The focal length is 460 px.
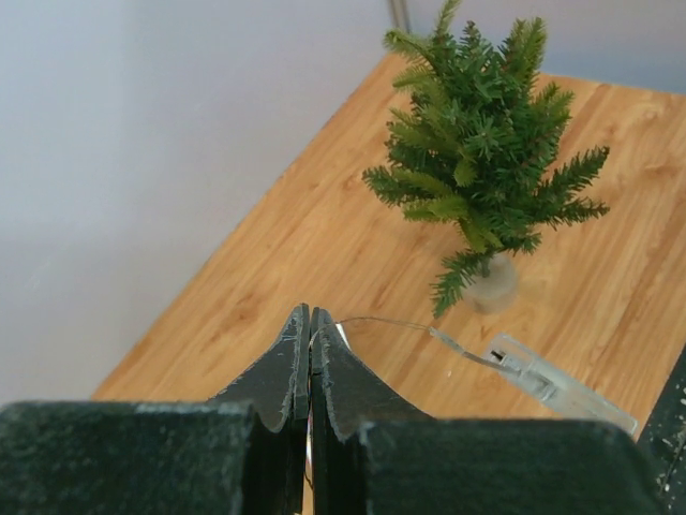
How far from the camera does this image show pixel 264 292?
794mm

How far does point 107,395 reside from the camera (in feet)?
2.534

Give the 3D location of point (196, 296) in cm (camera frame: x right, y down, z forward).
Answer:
(-26.9, 7.2, 83.5)

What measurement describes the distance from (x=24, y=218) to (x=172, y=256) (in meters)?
0.254

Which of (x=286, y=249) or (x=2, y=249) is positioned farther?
(x=286, y=249)

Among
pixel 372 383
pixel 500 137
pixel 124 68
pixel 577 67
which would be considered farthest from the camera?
pixel 577 67

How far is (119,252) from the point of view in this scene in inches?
28.55

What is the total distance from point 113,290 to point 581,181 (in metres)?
0.683

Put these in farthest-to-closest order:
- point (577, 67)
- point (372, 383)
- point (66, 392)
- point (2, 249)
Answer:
point (577, 67) > point (66, 392) > point (2, 249) > point (372, 383)

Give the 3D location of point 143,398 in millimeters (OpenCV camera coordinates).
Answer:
(-334, 235, 748)

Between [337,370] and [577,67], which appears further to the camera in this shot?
[577,67]

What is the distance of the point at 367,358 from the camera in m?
0.676

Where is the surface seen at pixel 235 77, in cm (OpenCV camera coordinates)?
(-18.2, -30.2, 77.1)

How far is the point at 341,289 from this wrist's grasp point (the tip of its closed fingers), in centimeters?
60.5

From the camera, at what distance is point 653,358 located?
0.574 metres

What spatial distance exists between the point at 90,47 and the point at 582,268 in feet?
2.376

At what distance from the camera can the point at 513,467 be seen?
0.033 meters

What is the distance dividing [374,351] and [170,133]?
1.518 ft

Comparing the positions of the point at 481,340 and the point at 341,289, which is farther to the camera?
the point at 341,289

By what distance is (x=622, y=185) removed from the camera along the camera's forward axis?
2.328ft

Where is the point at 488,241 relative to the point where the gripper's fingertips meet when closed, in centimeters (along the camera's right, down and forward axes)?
(13.7, -3.2, 26.5)

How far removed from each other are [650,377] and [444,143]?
1.301 ft

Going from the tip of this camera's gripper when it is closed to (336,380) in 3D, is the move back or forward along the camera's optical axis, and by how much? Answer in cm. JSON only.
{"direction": "back", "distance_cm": 6.0}

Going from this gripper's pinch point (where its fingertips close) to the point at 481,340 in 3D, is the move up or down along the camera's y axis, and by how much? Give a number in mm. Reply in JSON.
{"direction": "down", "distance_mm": 95}

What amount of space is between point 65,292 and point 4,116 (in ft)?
0.876

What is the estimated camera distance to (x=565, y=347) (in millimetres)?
609

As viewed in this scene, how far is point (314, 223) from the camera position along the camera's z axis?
0.844 m
